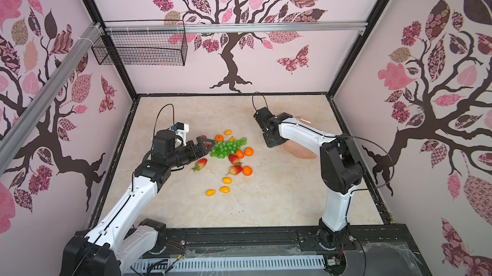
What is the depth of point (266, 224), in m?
0.80
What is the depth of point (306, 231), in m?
0.78
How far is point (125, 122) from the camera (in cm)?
116.8
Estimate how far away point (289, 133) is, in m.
0.65
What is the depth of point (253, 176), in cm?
92.1
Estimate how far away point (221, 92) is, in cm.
125.8
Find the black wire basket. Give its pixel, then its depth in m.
(130, 42), 0.956 m
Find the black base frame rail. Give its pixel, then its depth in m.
(376, 247), 0.745 m
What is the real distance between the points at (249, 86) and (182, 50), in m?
0.52
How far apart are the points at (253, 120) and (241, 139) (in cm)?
15.7
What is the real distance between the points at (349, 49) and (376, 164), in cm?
57.6
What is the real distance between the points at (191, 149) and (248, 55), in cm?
62.4
